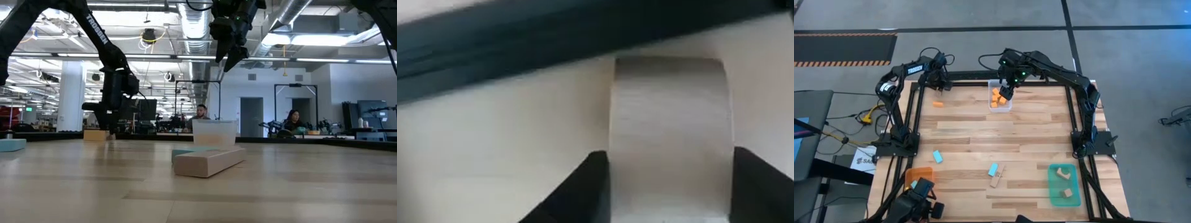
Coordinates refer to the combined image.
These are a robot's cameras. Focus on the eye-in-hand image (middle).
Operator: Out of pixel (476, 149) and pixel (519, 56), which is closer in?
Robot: pixel (519, 56)
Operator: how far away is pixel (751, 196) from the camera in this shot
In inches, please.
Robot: 3.2
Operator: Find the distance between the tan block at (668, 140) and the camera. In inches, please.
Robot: 3.8
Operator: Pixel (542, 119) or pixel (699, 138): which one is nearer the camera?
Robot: pixel (699, 138)
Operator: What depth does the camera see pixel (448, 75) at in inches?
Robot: 4.2
